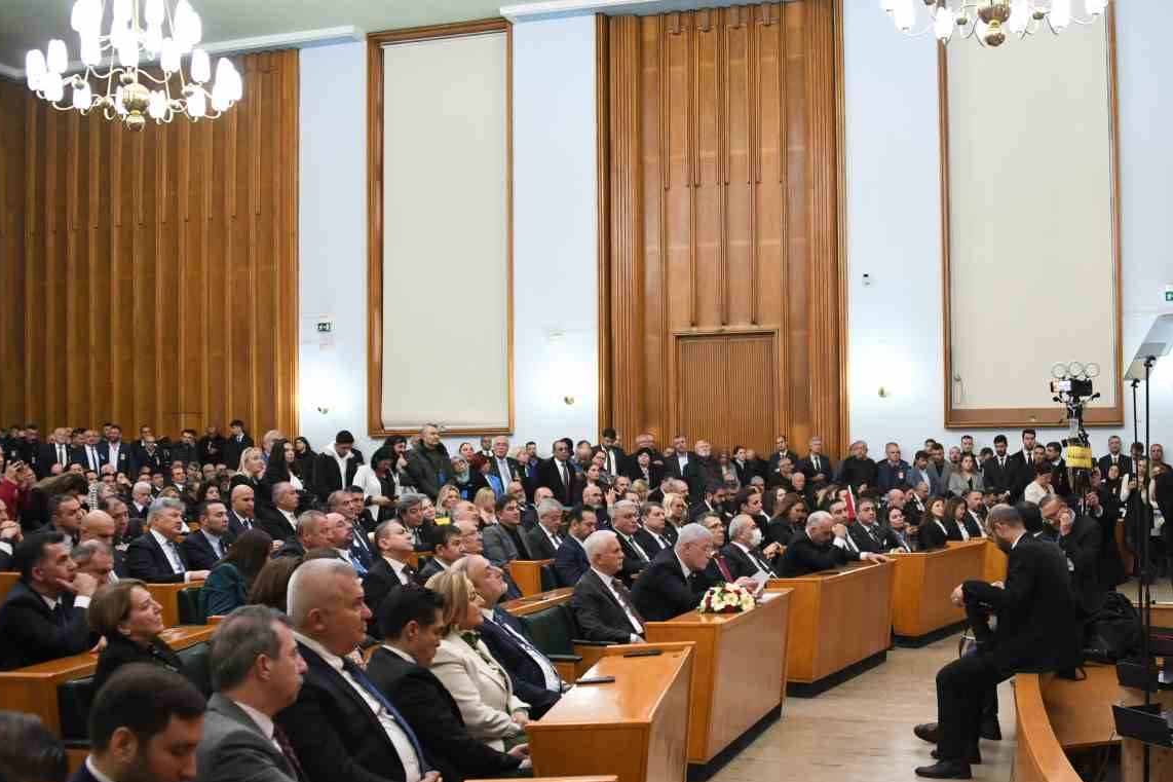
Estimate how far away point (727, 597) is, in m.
5.617
